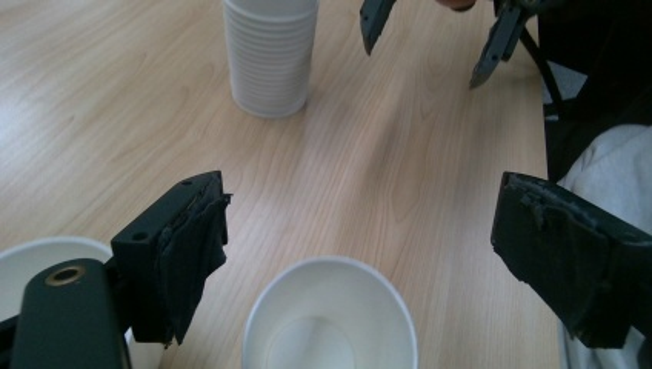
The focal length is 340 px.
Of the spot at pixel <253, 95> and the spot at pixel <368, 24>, the spot at pixel <368, 24> is higher.
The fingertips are 12.9 cm off the tabletop.
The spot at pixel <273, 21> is 9.2 cm above the tabletop.
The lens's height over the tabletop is 22.4 cm.
